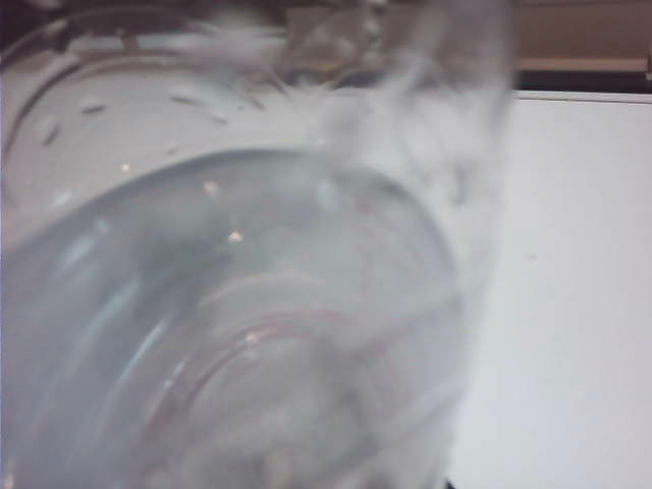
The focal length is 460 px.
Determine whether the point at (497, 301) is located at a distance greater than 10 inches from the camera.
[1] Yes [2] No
2
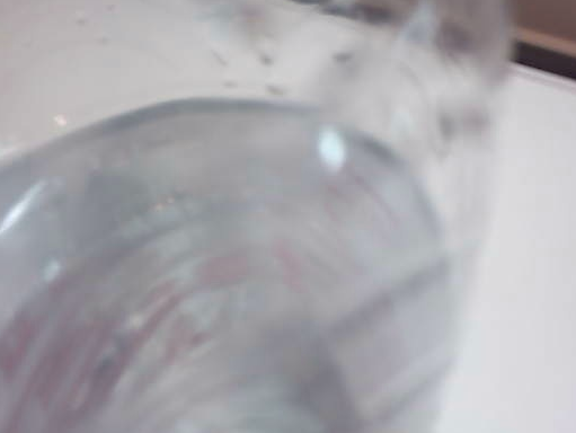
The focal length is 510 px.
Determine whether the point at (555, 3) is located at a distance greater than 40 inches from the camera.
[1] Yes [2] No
2
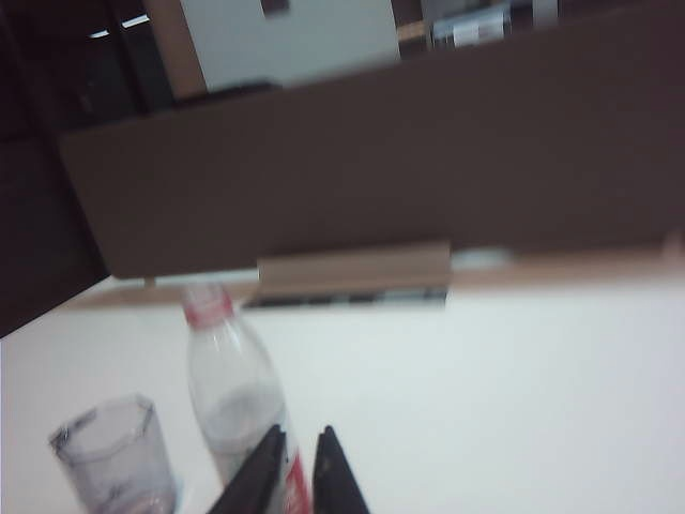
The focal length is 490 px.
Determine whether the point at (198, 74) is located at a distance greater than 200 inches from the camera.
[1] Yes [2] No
2
